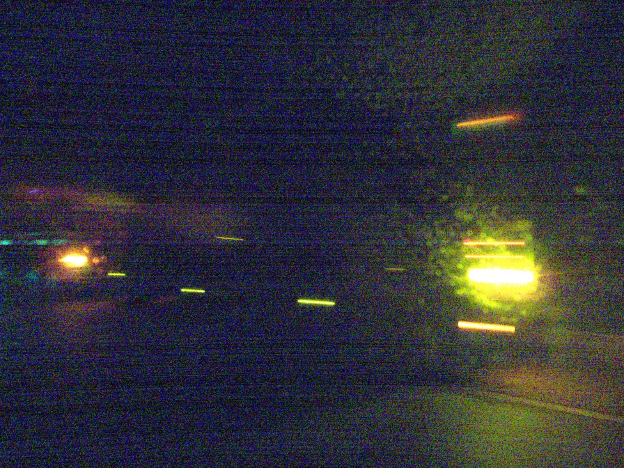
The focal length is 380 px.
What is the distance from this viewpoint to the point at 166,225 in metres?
8.58

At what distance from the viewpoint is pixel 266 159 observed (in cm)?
661

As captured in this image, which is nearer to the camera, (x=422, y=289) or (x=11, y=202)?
(x=422, y=289)

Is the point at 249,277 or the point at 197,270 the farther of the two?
the point at 197,270

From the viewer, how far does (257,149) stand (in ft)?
22.5

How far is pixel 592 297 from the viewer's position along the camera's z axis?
35.1 ft

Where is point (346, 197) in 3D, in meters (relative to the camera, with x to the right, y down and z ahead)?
(0.51, -0.53, 5.78)

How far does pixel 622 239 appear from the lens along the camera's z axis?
37.7 ft

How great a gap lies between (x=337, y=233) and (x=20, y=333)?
5.65m

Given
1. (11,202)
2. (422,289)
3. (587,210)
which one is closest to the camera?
(422,289)

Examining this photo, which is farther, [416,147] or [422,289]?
[416,147]

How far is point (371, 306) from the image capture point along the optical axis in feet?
19.6

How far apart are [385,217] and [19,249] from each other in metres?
13.8

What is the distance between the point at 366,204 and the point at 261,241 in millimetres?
2016

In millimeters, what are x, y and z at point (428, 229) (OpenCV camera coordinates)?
(1487, -54, 4872)

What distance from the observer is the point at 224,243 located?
285 inches

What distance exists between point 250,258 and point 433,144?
150 inches

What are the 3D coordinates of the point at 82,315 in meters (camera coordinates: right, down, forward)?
(-4.93, 1.68, 8.22)

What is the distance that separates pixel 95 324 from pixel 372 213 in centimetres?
567

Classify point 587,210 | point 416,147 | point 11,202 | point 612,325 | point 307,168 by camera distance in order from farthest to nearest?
point 11,202, point 587,210, point 612,325, point 416,147, point 307,168

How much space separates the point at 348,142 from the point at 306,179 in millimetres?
888

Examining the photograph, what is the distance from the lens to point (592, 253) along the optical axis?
12.2 meters

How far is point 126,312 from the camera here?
8.55 metres
